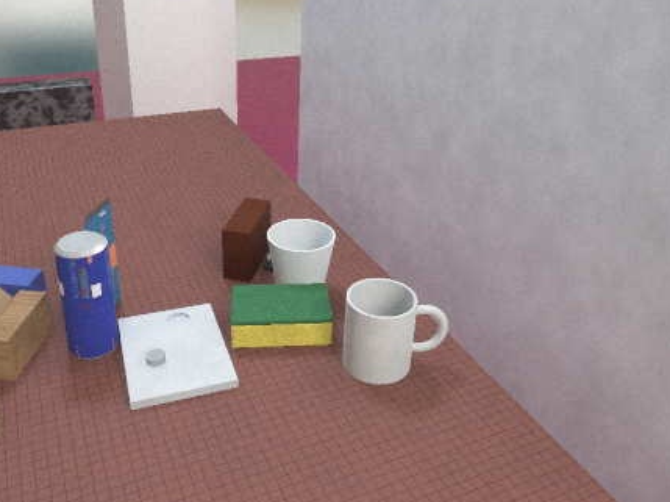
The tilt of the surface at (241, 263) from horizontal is 90 deg.
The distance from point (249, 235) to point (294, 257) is 3.0 inches.
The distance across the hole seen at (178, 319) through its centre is 1.0 inches.
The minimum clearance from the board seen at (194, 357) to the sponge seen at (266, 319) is 0.3 inches.
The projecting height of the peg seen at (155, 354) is 0.3 inches.
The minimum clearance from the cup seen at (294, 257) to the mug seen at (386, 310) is 3.4 inches.
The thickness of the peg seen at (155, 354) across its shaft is 0.8 inches.
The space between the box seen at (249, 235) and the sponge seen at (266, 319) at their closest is 2.4 inches.
